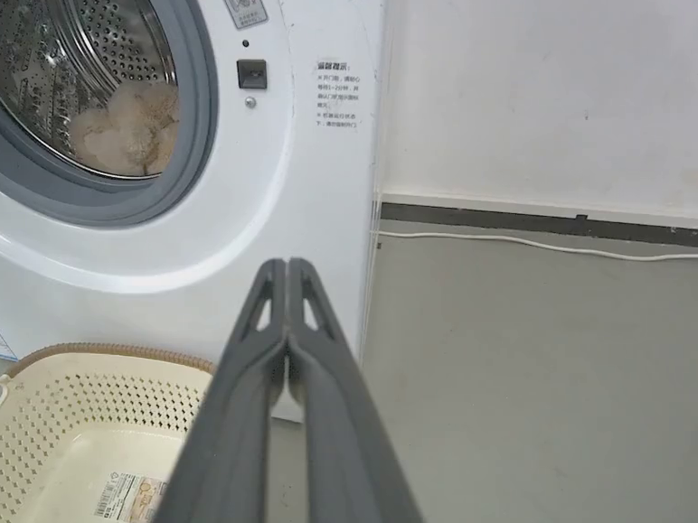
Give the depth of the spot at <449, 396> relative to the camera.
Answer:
It's 68.4 cm away.
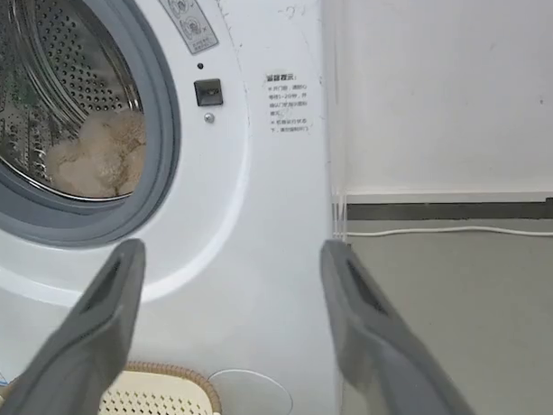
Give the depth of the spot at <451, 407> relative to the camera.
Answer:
It's 7.2 cm away.
